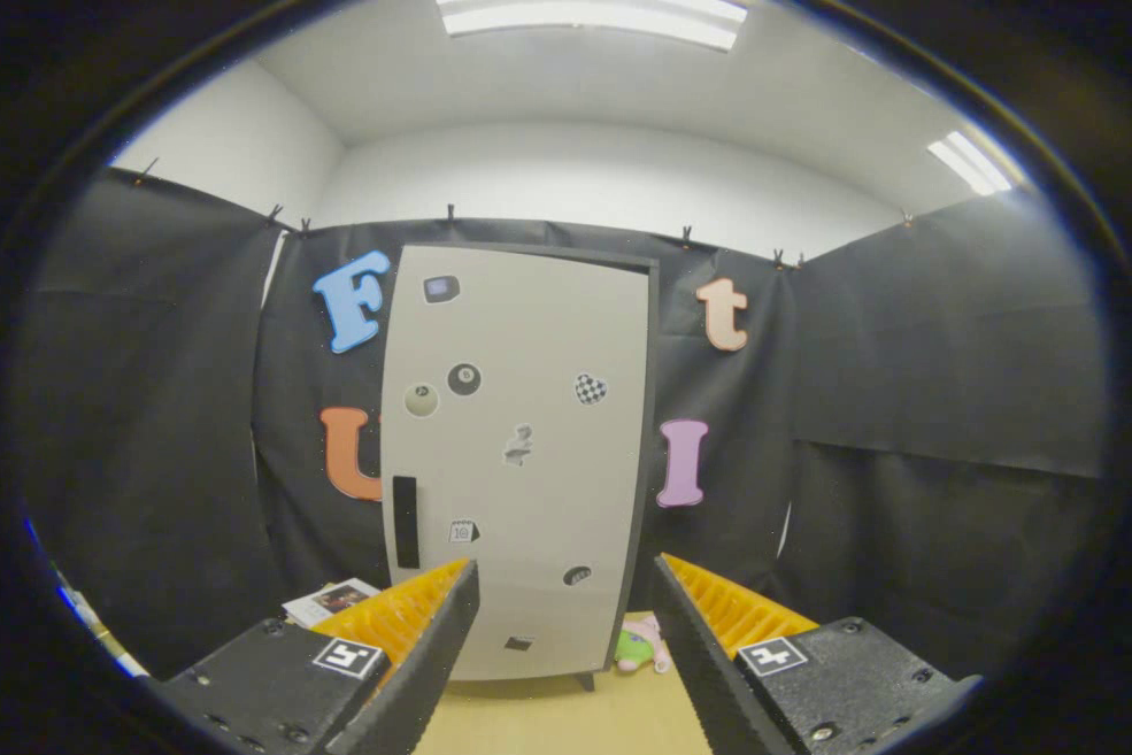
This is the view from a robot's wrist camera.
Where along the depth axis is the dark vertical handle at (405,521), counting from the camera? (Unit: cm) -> 48.3 cm
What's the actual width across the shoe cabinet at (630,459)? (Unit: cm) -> 37.4 cm
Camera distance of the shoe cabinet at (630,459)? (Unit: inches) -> 21.0 in
